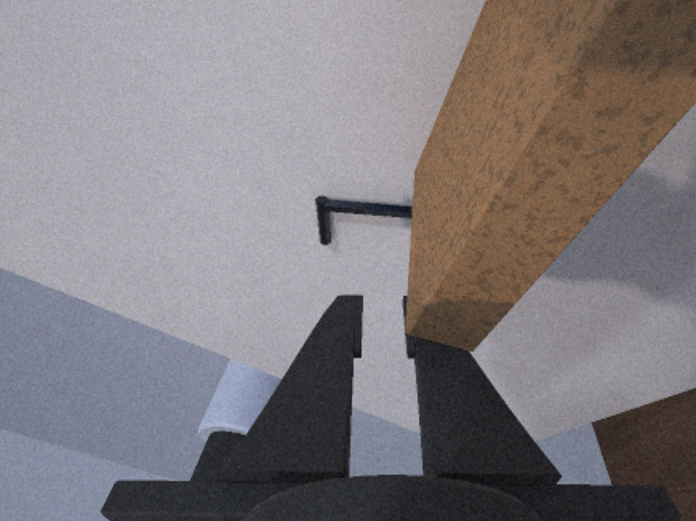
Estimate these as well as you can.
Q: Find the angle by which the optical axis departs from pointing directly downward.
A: roughly 46°
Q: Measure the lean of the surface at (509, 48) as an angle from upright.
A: roughly 0°
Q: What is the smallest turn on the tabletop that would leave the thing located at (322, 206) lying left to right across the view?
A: roughly 2°
